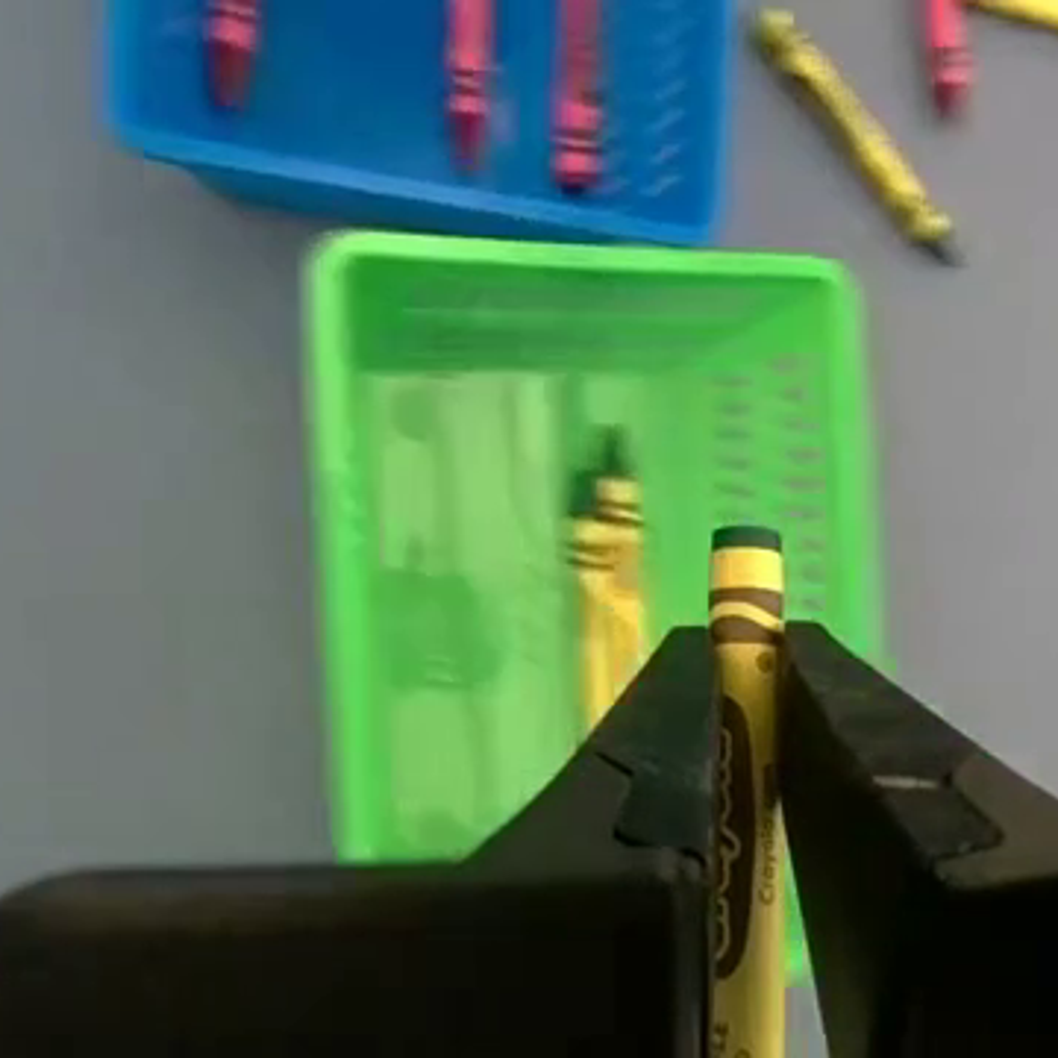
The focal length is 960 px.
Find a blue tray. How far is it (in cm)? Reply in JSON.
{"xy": [362, 89], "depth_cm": 22.1}
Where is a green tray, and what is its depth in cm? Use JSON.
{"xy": [495, 348], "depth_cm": 22.1}
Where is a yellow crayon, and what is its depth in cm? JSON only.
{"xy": [750, 562], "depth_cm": 10.6}
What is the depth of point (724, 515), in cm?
24.8
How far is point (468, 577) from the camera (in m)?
0.229
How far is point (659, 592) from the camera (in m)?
0.249
